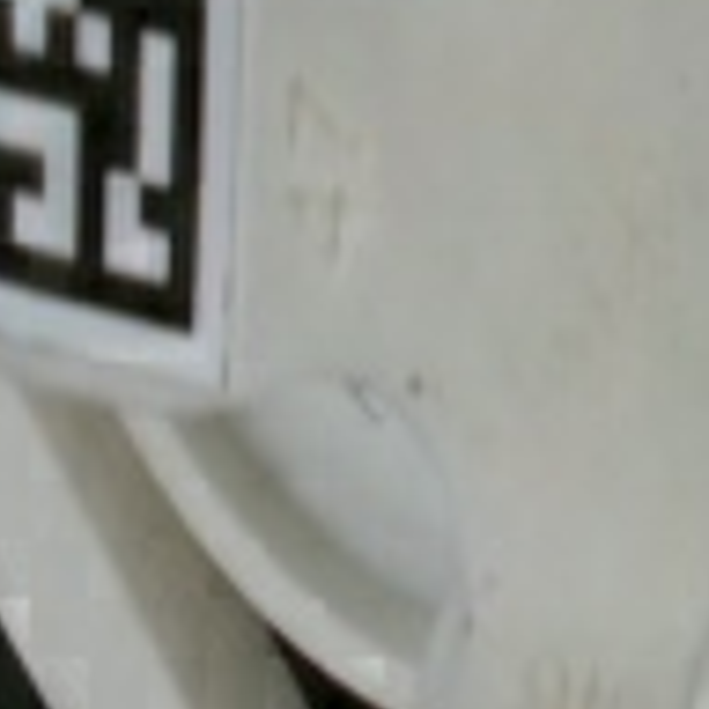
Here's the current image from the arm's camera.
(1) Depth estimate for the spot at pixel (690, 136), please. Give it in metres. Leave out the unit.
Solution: 0.087
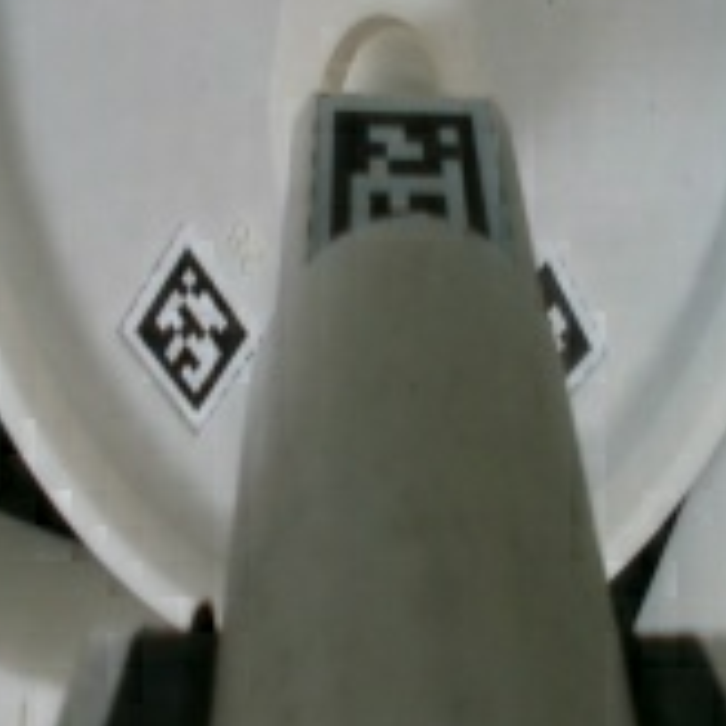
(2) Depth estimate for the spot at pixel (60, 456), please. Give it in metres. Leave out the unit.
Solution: 0.177
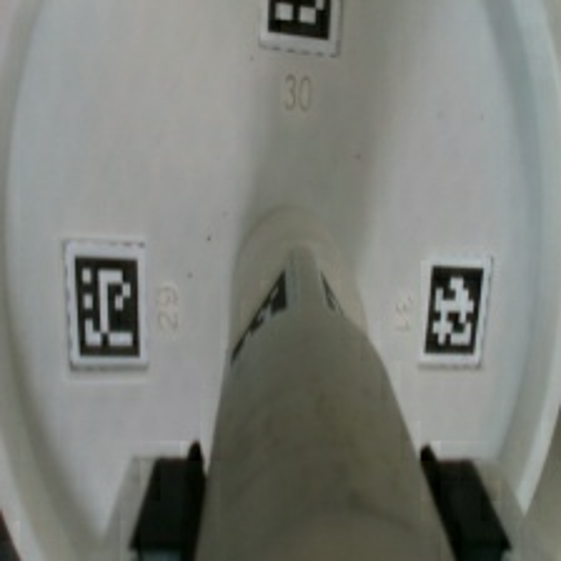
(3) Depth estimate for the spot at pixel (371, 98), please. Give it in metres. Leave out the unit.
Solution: 0.135
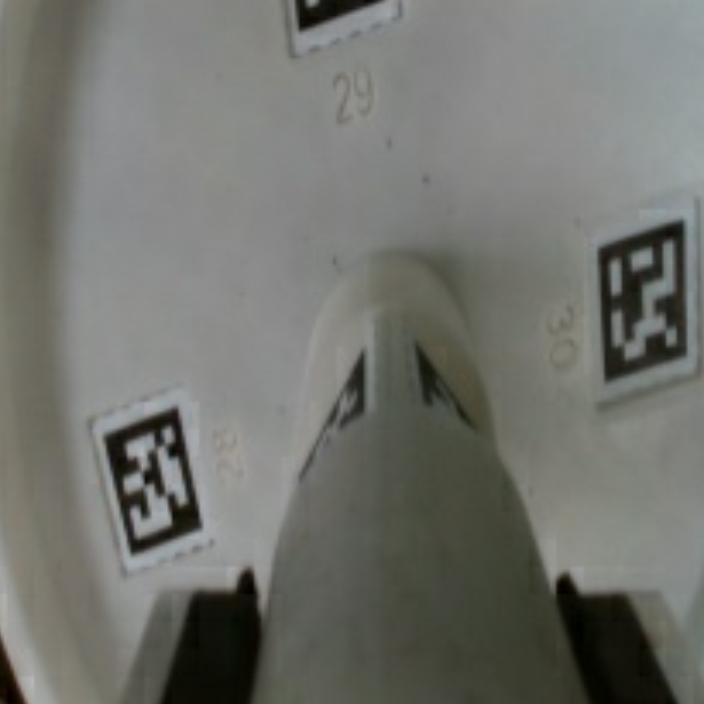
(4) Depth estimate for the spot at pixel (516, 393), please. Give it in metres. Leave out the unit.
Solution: 0.135
